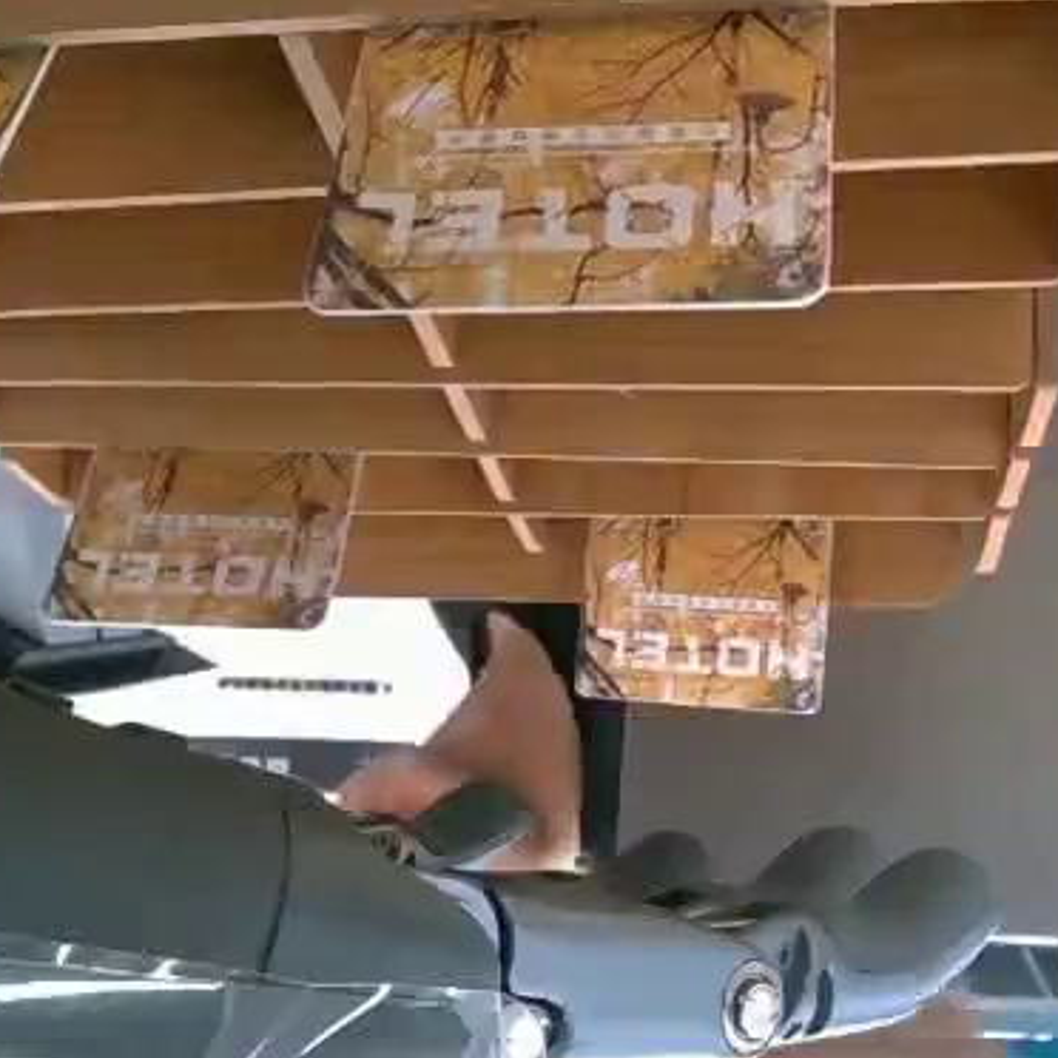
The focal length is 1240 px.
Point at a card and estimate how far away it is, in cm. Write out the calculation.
Location: (587, 160)
Endpoints: (340, 165), (832, 158)
Span in pixels = sqrt((832 - 340)**2 + (165 - 158)**2) = 492 px
Actual span ~ 5.4 cm
Distance = focal length * actual span / span in pixels = 1240 * 5.4 / 492 = 13.6 cm
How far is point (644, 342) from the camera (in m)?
0.215
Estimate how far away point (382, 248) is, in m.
0.129
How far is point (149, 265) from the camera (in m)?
0.204
